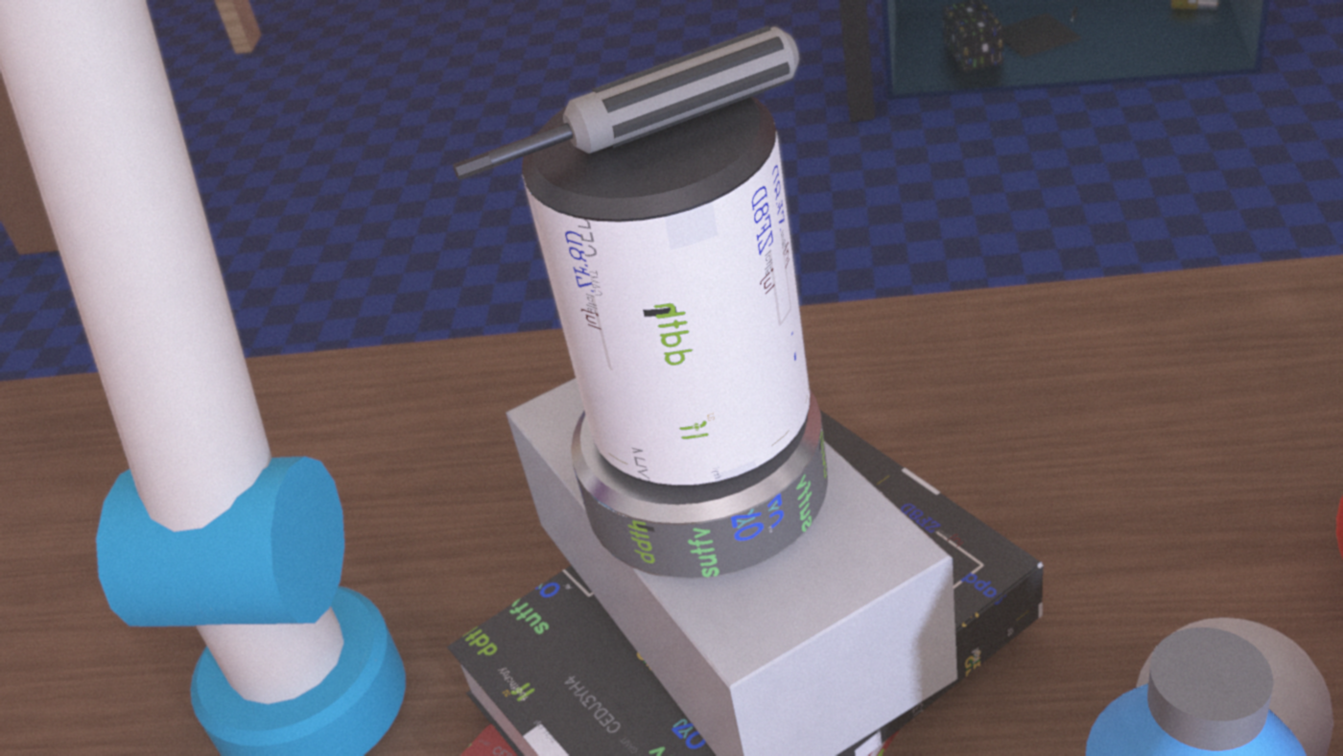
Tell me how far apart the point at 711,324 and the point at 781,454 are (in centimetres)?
6.8

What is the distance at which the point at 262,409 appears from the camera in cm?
74.0

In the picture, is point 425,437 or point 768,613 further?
point 425,437

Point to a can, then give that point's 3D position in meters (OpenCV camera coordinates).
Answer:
(677,294), at (0.002, -0.023, 0.389)

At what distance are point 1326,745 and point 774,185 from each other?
262mm

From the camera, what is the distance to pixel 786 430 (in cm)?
44.0

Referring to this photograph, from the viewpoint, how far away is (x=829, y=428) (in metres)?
0.60

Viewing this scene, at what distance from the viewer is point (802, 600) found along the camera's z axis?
1.464 ft

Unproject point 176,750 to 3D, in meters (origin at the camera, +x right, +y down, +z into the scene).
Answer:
(-0.204, 0.154, 0.575)

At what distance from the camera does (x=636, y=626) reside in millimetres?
504

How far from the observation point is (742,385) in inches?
16.37

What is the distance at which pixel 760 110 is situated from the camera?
0.40 meters

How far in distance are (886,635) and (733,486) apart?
72mm

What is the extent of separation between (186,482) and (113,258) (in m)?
0.08

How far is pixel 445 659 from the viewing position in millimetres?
589

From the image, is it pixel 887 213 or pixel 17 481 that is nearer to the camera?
pixel 17 481

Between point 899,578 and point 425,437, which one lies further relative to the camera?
point 425,437

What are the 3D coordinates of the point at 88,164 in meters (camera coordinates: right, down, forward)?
(-0.181, -0.066, 0.432)
